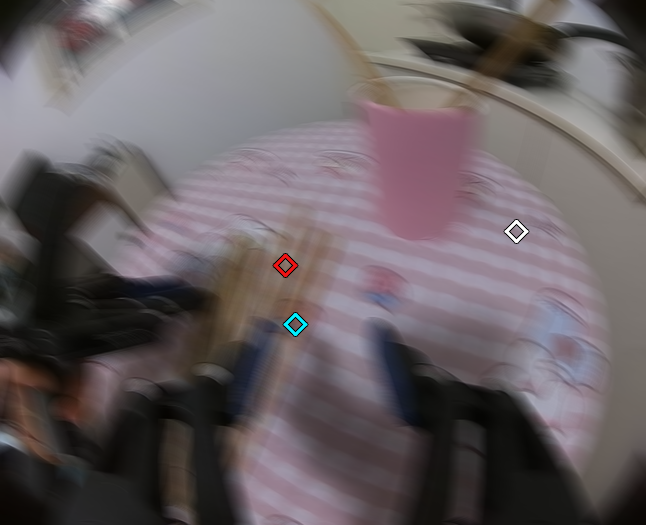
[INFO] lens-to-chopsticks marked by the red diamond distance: 20.1cm
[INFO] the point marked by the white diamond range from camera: 16.8cm
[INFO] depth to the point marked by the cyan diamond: 16.7cm
